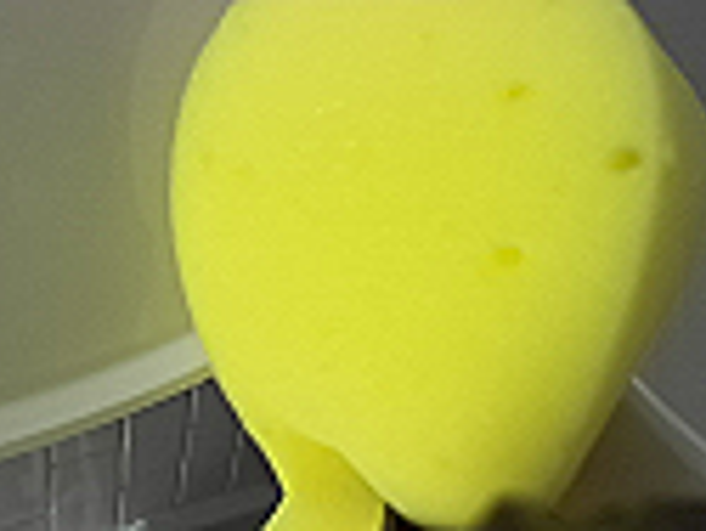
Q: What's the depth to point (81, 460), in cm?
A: It's roughly 60 cm from the lens.
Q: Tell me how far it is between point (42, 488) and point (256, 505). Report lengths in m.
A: Approximately 0.34 m.
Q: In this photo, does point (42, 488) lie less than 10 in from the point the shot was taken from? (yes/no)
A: No
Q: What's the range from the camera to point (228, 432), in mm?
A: 738 mm.
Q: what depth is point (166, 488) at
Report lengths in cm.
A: Estimated at 71 cm.
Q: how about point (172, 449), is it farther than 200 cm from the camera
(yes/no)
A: No
